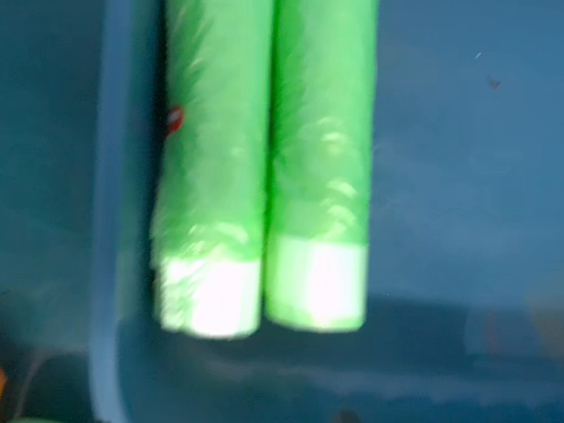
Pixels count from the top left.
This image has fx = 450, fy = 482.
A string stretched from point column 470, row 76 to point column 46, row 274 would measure 0.21 meters.
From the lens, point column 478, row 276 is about 0.23 meters away.
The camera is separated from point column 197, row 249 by 0.16 meters.
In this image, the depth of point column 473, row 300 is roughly 0.23 meters.
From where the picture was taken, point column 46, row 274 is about 0.19 meters away.
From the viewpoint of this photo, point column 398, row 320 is 0.22 meters away.
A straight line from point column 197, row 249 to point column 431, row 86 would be 0.13 meters long.
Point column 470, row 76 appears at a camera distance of 0.22 meters.
